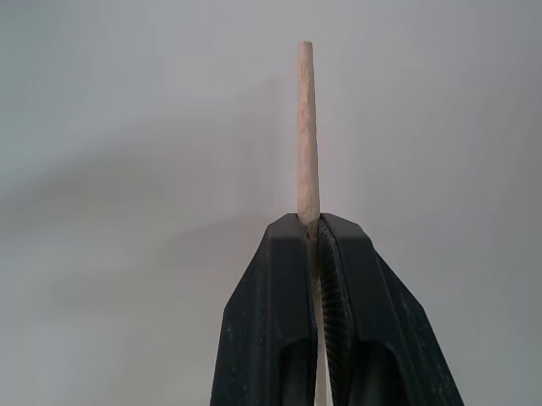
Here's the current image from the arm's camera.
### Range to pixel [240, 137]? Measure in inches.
Approximately 5.5 inches.

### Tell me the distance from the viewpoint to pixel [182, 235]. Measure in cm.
Approximately 13.4 centimeters.

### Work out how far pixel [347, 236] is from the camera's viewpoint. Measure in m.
Approximately 0.077 meters.

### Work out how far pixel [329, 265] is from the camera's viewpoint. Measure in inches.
Approximately 3.0 inches.

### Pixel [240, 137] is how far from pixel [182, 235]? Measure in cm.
Approximately 4.1 centimeters.

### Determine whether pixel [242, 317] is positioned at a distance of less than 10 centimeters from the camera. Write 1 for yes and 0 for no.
1

